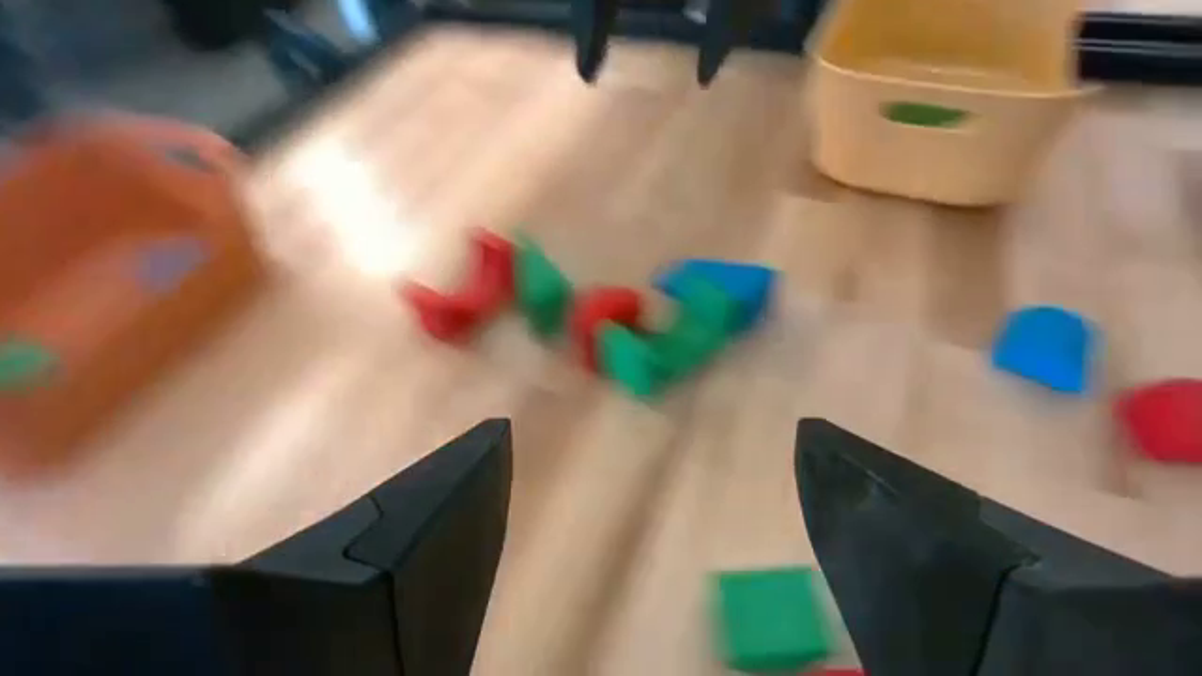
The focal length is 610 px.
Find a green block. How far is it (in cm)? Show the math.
Location: (774, 635)
Edges: (718, 624), (823, 618)
Span in the image = sqrt((823 - 718)^2 + (624 - 618)^2) = 105 px
True span ≈ 3.5 cm
Distance from the camera = focal length * true span / span in the image = 610 * 3.5 / 105 = 20.3 cm
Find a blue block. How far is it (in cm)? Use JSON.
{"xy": [1045, 338], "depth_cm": 27.2}
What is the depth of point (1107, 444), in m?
0.253
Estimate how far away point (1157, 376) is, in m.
0.272
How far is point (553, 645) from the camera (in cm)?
22.2
